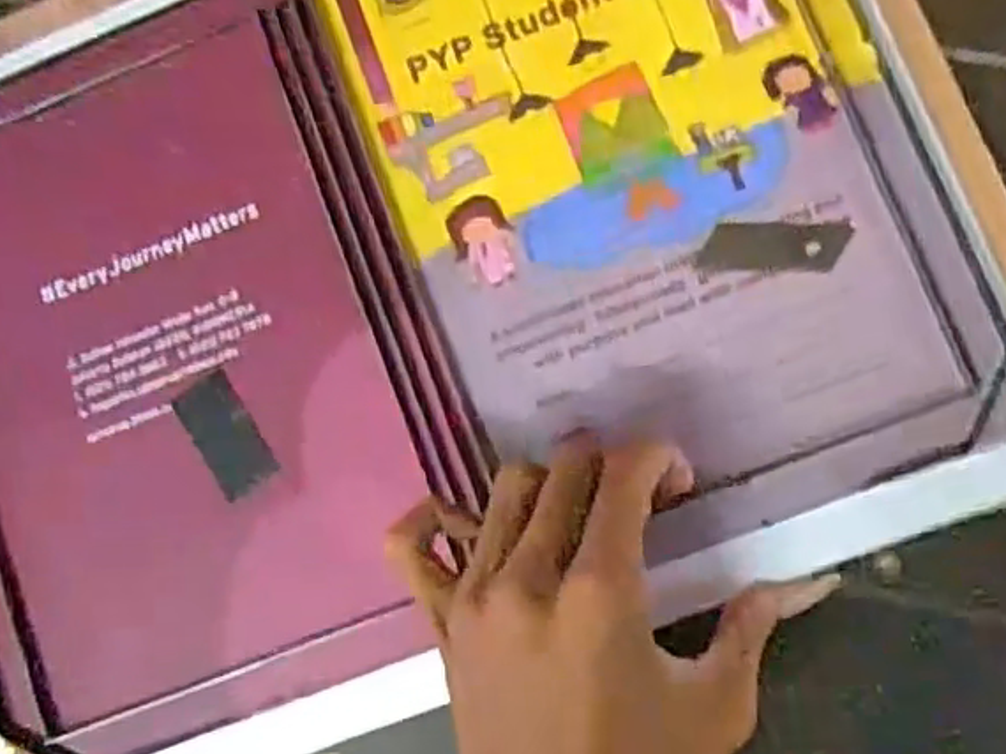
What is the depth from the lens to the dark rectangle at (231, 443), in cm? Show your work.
Edges: (191, 380), (258, 488)
Physical span across the view ≈ 4.8 cm
Apparent span = √((258 - 191)² + (488 - 380)²) = 127 px
Focal length ≈ 990 px
Distance = focal length · physical span / apparent span = 990 · 4.8 / 127 = 37.4 cm
